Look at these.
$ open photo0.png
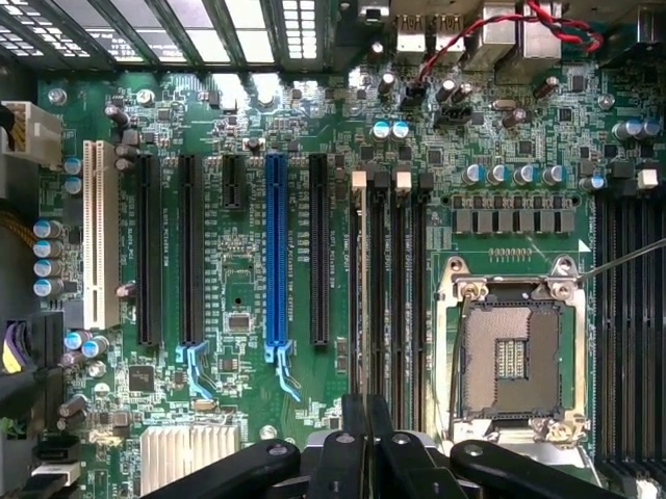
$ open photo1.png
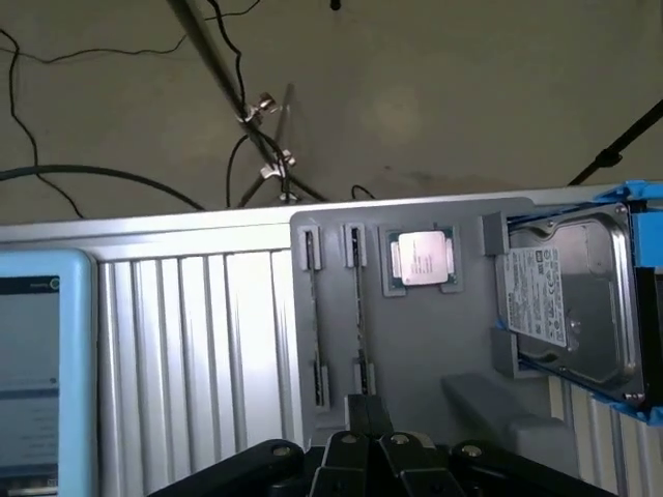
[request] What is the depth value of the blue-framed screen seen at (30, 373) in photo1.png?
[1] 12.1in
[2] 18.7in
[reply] 1
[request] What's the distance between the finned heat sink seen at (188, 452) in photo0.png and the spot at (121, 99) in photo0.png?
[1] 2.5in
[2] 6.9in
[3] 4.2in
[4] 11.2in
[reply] 2
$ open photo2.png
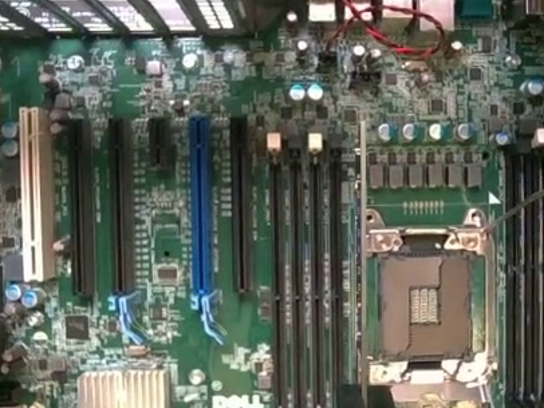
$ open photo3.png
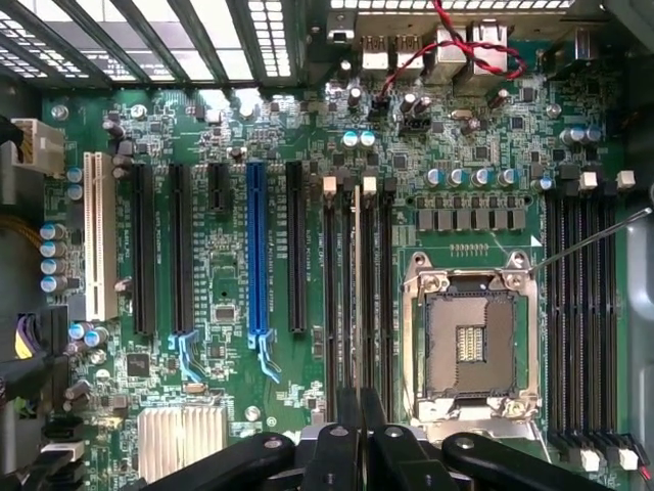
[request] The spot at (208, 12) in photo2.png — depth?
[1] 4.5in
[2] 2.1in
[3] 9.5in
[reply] 3
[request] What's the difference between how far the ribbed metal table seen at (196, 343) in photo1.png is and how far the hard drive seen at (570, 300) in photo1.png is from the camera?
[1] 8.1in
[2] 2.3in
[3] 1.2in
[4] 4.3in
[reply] 4
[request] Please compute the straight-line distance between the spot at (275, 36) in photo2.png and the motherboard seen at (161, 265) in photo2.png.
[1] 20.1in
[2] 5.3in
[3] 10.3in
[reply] 2
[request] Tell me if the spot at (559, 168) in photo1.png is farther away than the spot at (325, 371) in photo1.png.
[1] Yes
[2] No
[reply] 1
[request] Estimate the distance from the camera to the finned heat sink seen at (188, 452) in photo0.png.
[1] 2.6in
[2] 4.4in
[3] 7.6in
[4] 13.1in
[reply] 3
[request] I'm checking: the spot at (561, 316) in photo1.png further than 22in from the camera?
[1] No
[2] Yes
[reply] 1
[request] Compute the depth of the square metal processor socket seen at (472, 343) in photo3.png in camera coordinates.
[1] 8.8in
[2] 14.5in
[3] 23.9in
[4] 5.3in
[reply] 1
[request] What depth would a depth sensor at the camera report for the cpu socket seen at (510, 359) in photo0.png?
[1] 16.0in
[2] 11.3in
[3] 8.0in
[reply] 3
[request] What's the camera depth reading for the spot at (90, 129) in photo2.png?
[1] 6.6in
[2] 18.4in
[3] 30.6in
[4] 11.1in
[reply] 4
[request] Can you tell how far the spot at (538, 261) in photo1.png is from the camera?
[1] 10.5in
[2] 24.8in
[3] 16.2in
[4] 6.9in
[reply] 1
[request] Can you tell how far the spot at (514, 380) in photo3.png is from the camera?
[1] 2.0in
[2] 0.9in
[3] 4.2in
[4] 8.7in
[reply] 4
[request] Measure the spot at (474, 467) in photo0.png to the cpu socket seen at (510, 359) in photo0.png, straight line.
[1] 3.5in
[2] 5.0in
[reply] 2
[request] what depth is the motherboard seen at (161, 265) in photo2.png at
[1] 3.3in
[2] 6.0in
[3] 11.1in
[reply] 3
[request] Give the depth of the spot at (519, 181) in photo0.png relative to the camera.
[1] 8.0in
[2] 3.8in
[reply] 1
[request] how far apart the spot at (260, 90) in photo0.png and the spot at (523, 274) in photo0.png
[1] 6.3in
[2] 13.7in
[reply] 1
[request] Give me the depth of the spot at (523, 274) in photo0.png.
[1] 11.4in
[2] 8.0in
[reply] 2
